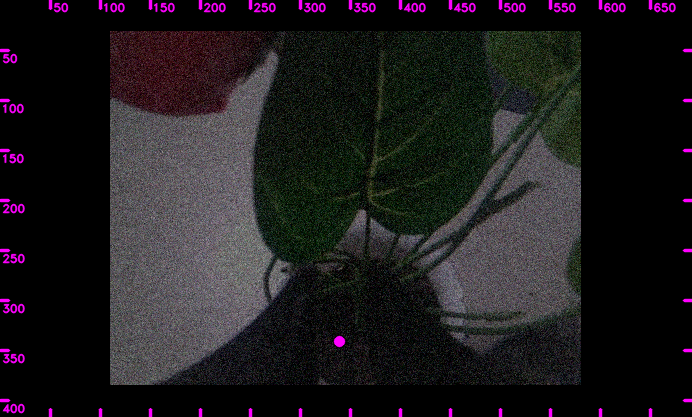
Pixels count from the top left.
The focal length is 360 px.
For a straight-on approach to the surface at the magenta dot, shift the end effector 0 cm to the left and 12 cm down.
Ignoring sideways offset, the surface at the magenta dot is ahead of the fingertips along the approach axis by 10 cm.
